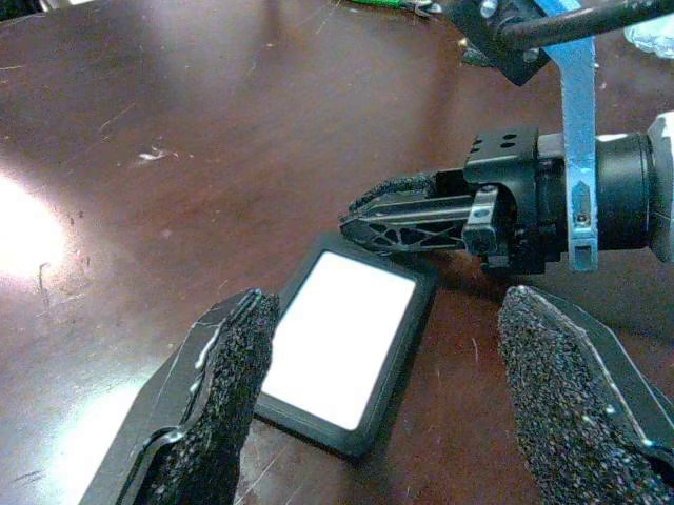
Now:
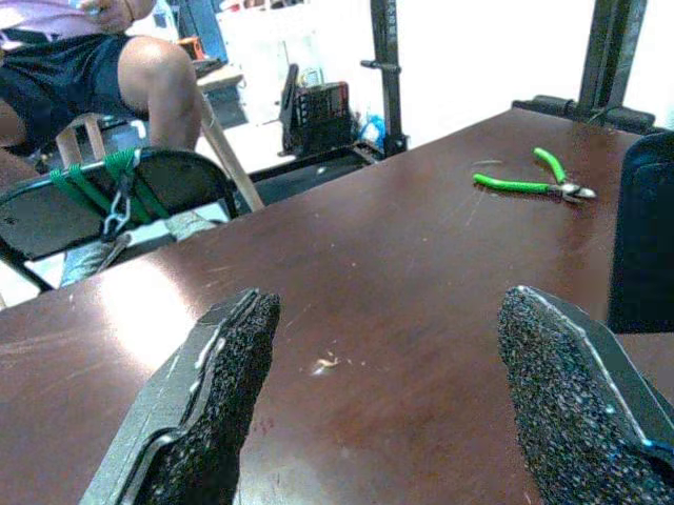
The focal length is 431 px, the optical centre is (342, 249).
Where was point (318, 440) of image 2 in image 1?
[136, 225]
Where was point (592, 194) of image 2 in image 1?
[440, 9]
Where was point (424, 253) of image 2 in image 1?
[268, 57]
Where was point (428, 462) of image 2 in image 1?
[253, 234]
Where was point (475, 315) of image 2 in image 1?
[315, 111]
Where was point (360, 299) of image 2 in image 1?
[192, 98]
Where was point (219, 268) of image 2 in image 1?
[11, 67]
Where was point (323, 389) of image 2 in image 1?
[145, 181]
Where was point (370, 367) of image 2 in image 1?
[198, 159]
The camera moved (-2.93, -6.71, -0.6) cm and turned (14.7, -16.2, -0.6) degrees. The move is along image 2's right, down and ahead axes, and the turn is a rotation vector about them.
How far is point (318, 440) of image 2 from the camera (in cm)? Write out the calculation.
In image 1: (136, 225)
Lens distortion: small
Corrected for the turn = (136, 225) rotated by (-14.7, 16.2, 0.6) degrees = (269, 333)
Shift in y = 333 − 440 = -107 px
Pixels from centre = 333 − 249 = 84 px
Depth = (focal length × move down − pixels from centre × move ahead) / shift = (431 × (-6.71) − 84 × (-0.6)) / (-107) = (-2892.01 − (-50.4)) / (-107) = -2841.61 / (-107) = 26.6 cm
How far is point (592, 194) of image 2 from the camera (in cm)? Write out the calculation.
In image 1: (440, 9)
Lens distortion: small
Corrected for the turn = (440, 9) rotated by (-14.7, 16.2, 0.6) degrees = (565, 123)
Shift in y = 123 − 194 = -71 px
Pixels from centre = 123 − 249 = -126 px
Depth = (focal length × move down − pixels from centre × move ahead) / shift = (431 × (-6.71) − (-126) × (-0.6)) / (-71) = (-2892.01 − 75.6) / (-71) = -2967.61 / (-71) = 41.8 cm
